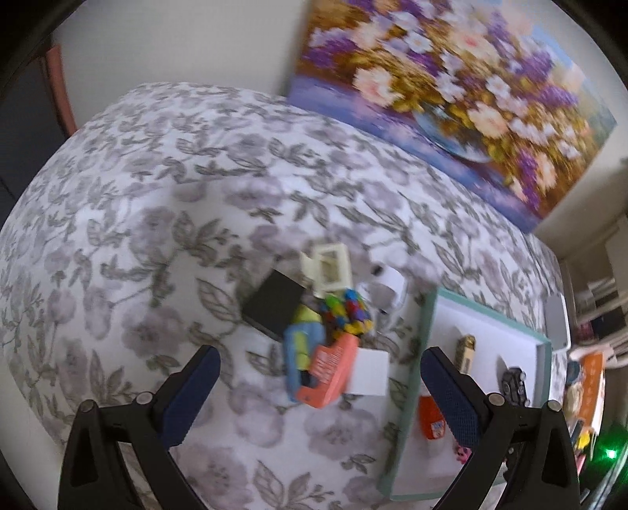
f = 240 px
(1) does point (229, 396) sit closer to the lens than point (417, 126) does
Solution: yep
(2) For this image, is the camera closer to point (454, 264) or not, when compared with point (271, 110)?
Solution: yep
(3) Which of point (143, 279) and point (415, 153) is at the front, depth-wise?
Solution: point (143, 279)
(4) In this picture, how far from the camera is point (335, 392) (m)?
Solution: 0.179
(5) How far apart, point to point, are point (143, 279) and point (229, 396) (m)?
Solution: 0.149
